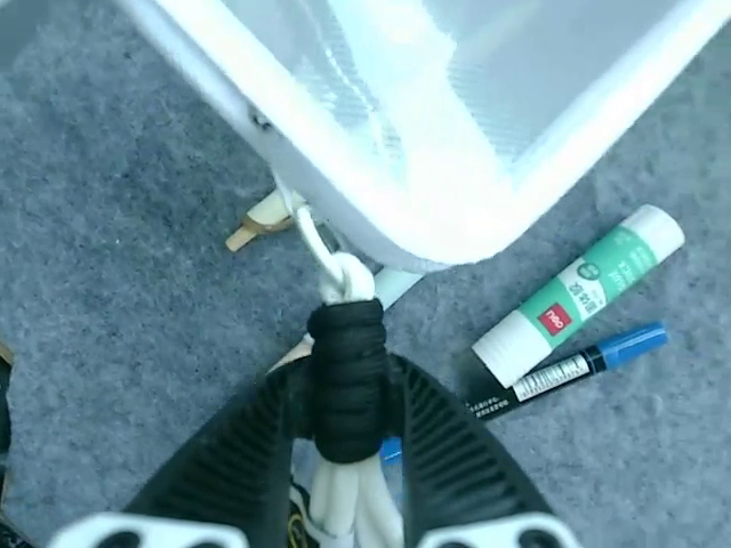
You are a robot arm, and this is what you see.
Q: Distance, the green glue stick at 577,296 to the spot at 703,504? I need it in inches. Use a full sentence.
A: Measured point to point, the green glue stick at 577,296 and the spot at 703,504 are 4.2 in apart.
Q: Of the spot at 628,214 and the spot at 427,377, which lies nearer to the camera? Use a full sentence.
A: Looking at the spot at 628,214 and the spot at 427,377, the camera sits closer to the spot at 427,377.
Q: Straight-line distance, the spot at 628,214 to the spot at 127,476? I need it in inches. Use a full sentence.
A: The Euclidean distance from the spot at 628,214 to the spot at 127,476 measures 8.6 in.
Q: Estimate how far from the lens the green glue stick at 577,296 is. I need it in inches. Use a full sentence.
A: The distance from the camera to the green glue stick at 577,296 is 7.0 in.
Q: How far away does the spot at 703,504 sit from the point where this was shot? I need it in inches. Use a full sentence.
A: The distance from the camera to the spot at 703,504 is 8.0 in.
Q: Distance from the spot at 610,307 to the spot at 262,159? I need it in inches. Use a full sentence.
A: The straight-line distance between the spot at 262,159 and the spot at 610,307 is 5.7 in.
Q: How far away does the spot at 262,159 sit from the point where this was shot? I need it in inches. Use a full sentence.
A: The distance between the lens and the spot at 262,159 is 7.6 in.
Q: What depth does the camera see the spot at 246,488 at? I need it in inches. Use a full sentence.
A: Looking through the camera, the spot at 246,488 is about 3.4 in away.
